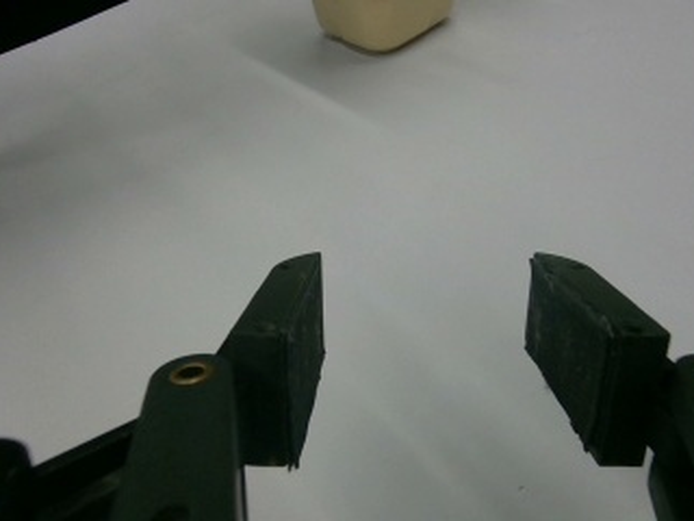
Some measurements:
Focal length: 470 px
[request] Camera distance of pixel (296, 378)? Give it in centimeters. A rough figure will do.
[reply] 8 cm
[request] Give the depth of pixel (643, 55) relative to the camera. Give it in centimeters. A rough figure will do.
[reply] 27 cm
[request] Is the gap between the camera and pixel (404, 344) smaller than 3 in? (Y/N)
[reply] N
